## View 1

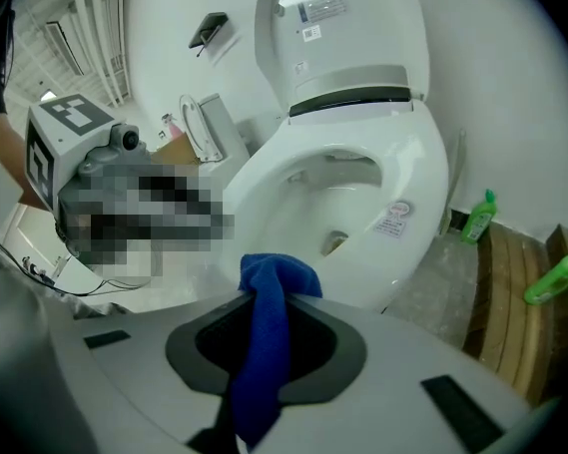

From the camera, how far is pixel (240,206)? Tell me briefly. From the lens, pixel (240,206) is about 27.3 cm away.
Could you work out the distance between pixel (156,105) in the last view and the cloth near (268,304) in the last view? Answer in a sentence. Pixel (156,105) in the last view and the cloth near (268,304) in the last view are 297.8 cm apart.
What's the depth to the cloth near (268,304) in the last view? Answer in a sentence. The estimated depth of the cloth near (268,304) in the last view from the camera is 8.4 cm.
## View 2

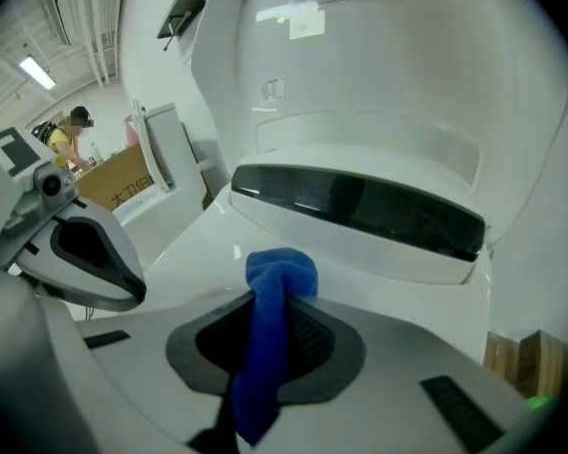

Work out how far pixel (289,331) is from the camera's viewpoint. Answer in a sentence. Seen from the camera, pixel (289,331) lies at a depth of 8.5 cm.
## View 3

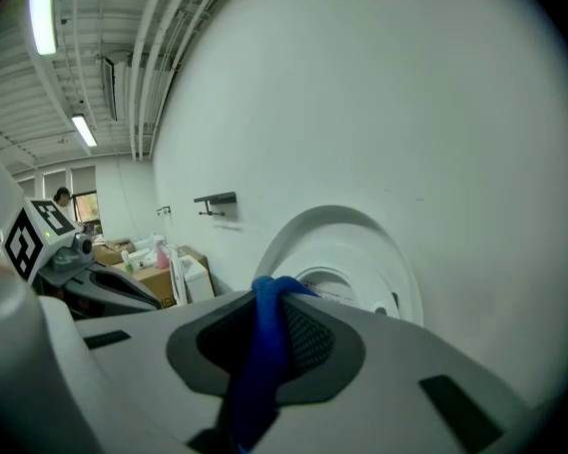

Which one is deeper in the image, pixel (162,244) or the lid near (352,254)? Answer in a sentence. As for the lid near (352,254) and pixel (162,244), the farther away is pixel (162,244).
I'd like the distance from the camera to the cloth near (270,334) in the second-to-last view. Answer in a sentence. The scene depth at the cloth near (270,334) in the second-to-last view is 7.7 cm.
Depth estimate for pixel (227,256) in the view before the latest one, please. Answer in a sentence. Judging by eye, pixel (227,256) in the view before the latest one is 18.4 cm from the camera.
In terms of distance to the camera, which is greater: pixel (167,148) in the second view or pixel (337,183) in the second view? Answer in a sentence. Comparing pixel (337,183) in the second view and pixel (167,148) in the second view, the more distant object is pixel (167,148) in the second view.
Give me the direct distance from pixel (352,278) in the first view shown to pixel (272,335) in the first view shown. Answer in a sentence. The estimated distance from pixel (272,335) in the first view shown to pixel (352,278) in the first view shown is 9.0 cm.
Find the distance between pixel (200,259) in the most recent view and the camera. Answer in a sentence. The distance from the camera to pixel (200,259) in the most recent view is 103.1 cm.
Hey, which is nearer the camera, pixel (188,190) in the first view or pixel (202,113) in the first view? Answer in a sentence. Of pixel (188,190) in the first view and pixel (202,113) in the first view, nearest the camera position is pixel (188,190) in the first view.
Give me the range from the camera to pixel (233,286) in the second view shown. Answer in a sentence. Pixel (233,286) in the second view shown is at a depth of 16.8 cm.
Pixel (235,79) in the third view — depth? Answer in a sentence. Pixel (235,79) in the third view has a depth from the camera of 50.1 cm.
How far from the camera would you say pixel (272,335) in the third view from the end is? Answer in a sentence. In camera coordinates, pixel (272,335) in the third view from the end has a depth of 7.3 cm.
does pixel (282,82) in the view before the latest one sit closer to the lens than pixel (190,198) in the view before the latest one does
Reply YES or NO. YES.
